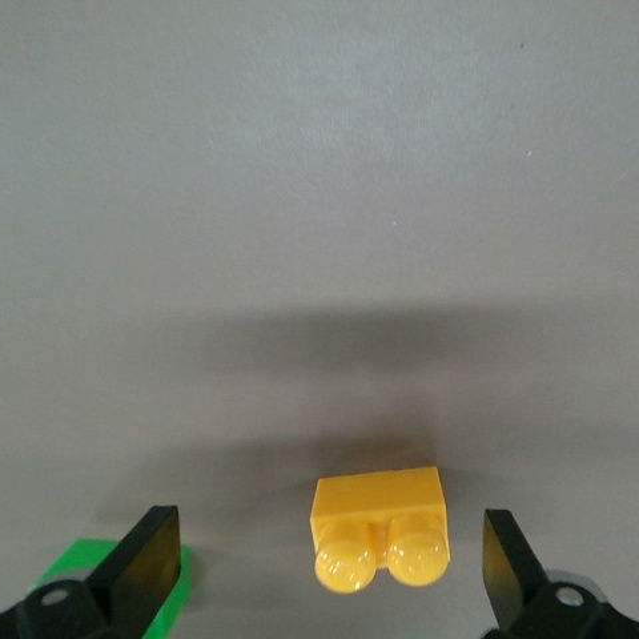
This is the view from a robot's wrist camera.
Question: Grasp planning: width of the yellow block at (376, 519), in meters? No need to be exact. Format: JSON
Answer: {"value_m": 0.06}

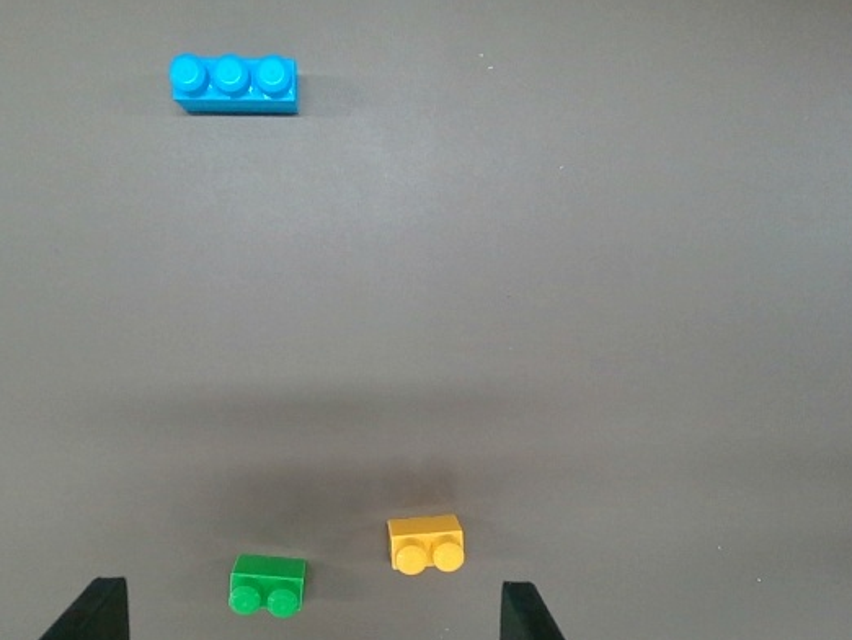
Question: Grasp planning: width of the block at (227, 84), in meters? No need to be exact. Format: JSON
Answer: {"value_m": 0.05}

